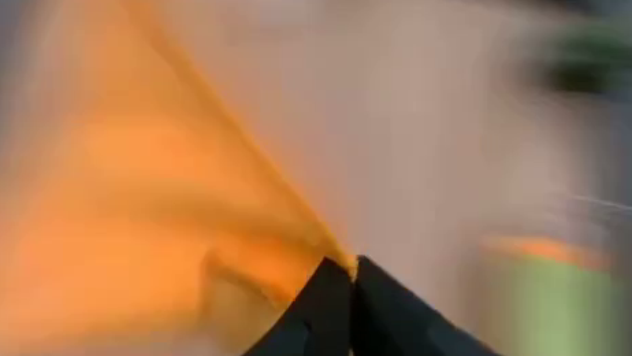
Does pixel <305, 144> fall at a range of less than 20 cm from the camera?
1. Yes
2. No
2. No
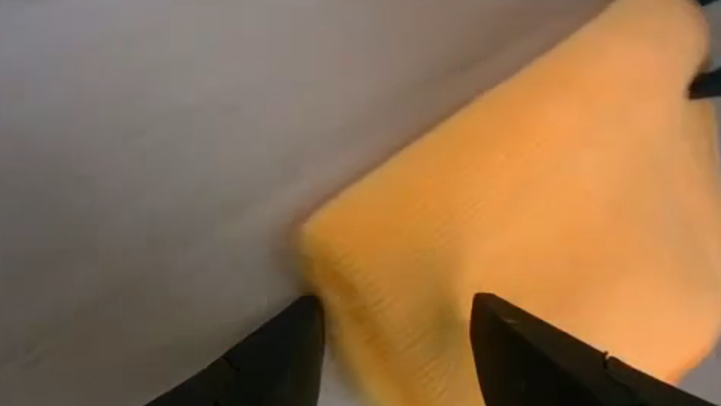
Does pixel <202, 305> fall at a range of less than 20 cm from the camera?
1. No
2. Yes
2. Yes
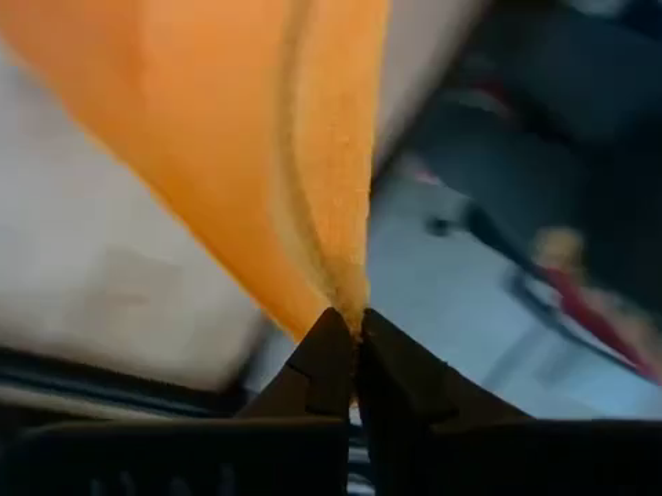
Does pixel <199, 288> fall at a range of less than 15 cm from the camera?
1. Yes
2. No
2. No
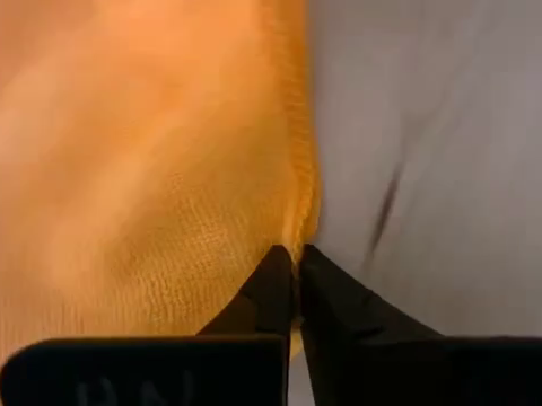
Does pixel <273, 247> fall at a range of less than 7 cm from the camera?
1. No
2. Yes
1. No
